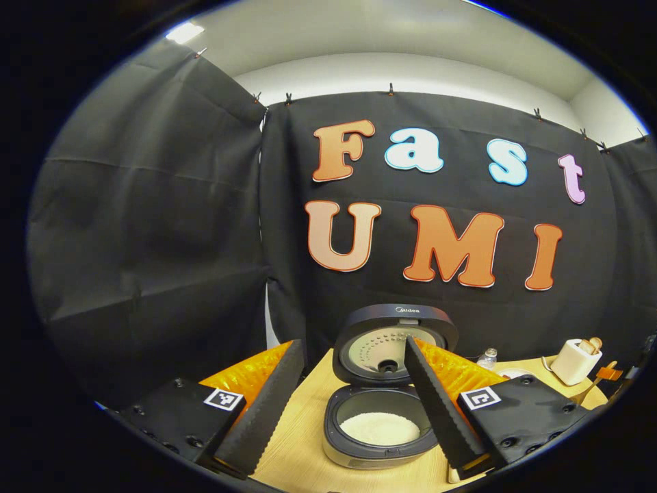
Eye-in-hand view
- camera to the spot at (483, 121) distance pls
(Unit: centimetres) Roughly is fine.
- 59 cm
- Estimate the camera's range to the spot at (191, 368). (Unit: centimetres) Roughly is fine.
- 56 cm
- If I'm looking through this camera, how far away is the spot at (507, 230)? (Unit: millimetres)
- 592 mm
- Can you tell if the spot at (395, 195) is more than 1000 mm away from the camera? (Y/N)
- N
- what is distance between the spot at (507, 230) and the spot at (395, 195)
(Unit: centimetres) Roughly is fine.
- 45 cm
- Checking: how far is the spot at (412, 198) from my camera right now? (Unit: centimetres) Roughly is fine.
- 75 cm
